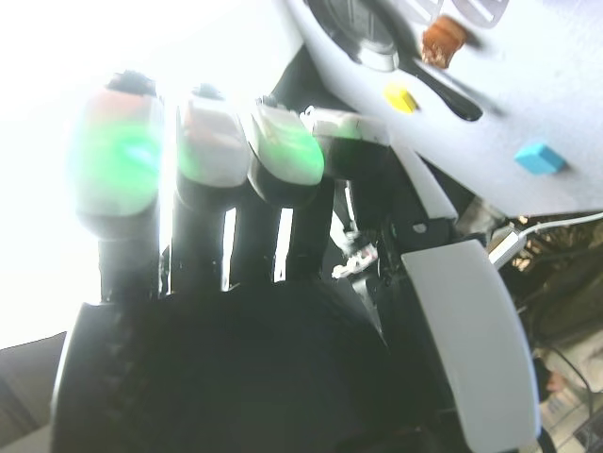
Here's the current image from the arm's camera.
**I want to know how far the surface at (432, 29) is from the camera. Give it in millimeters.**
Its depth is about 286 millimeters.

